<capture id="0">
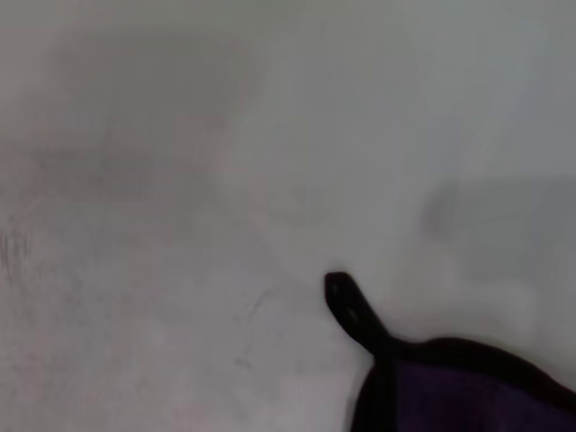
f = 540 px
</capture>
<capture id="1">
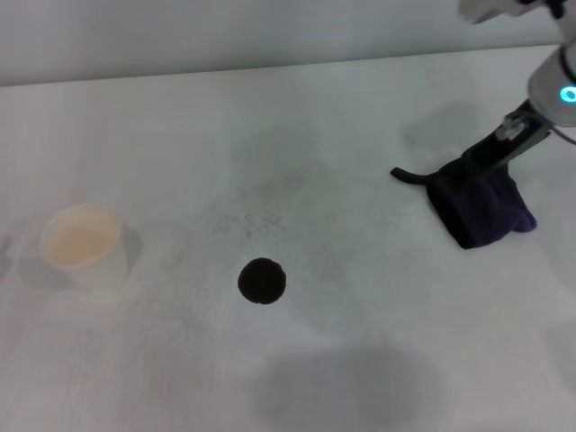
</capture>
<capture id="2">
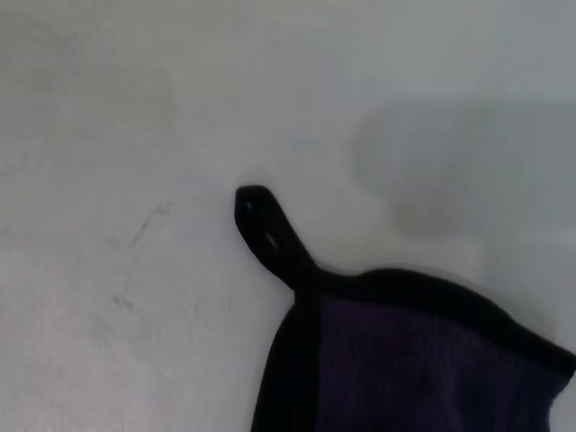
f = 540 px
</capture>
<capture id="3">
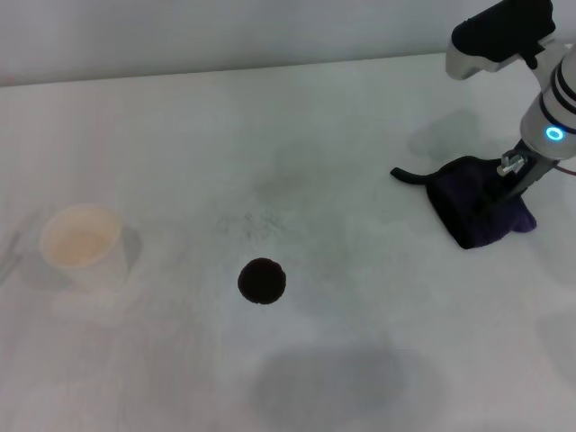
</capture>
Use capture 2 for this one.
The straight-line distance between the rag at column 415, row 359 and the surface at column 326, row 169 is 7.7 cm.
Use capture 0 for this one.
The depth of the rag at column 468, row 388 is 24.5 cm.
